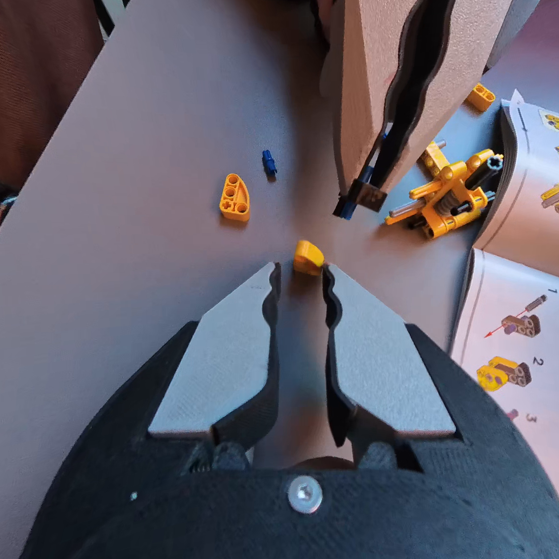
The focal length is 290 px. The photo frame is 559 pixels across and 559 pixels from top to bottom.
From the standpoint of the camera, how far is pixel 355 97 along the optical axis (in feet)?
0.35

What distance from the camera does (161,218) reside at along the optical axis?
0.546 ft

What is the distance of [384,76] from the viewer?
104 millimetres

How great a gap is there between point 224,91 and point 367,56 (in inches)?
4.61

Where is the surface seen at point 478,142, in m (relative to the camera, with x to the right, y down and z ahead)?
(0.129, -0.087, 0.182)

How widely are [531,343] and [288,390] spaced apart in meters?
0.13

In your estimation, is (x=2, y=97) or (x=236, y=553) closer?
(x=236, y=553)

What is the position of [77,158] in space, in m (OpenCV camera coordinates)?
(-0.110, -0.066, 0.177)

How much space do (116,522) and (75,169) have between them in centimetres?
18.2

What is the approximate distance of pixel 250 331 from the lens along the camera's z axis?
3.60 inches

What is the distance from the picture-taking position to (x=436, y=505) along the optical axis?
0.146 ft

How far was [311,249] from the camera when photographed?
145mm

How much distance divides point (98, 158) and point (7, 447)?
14.7 cm

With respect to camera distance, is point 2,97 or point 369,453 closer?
point 369,453

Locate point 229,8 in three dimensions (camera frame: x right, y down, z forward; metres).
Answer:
(-0.031, -0.183, 0.212)

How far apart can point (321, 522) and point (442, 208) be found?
0.519 ft

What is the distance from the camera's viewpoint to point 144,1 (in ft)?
0.70

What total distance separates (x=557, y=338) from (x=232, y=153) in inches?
8.15

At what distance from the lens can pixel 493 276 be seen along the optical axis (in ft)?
0.49

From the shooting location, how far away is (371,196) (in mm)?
111
